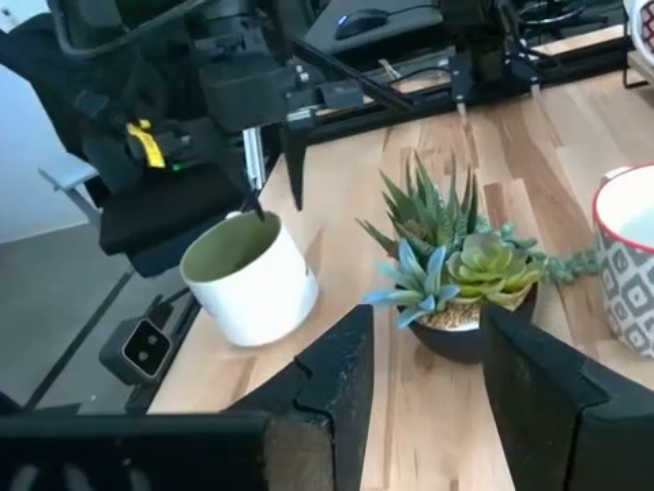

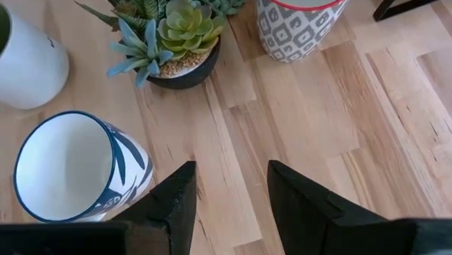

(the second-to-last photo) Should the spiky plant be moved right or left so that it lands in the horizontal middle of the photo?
left

